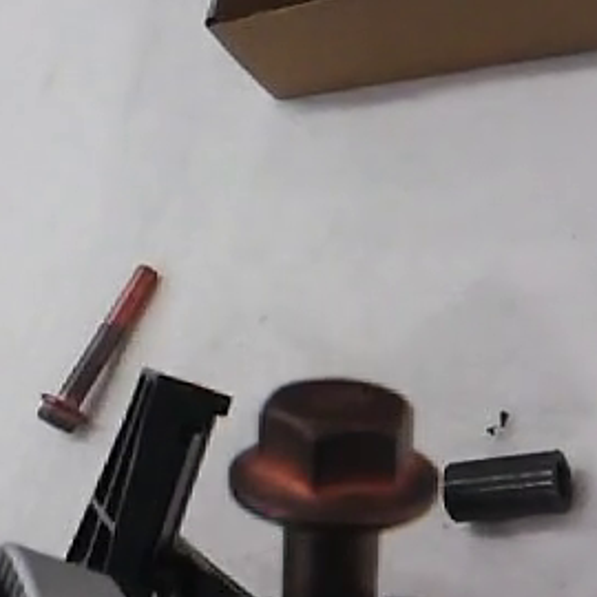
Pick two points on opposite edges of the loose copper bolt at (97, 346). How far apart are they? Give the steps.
True span ≈ 7.0 cm
Endpoints: (56, 427), (138, 266)
Span in pixels = √((138 - 56)² + (427 - 266)²) = 181 px
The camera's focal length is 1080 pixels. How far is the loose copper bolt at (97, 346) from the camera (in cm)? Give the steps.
Depth = focal length × true span / span in pixels = 1080 × 7.0 / 181 = 41.8 cm
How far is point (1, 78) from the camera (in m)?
0.546
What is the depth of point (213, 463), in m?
0.376
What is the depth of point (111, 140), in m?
0.478
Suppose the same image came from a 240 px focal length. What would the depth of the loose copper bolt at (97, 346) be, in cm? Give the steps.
Depth = focal length × true span / span in pixels = 240 × 7.0 / 181 = 9.3 cm
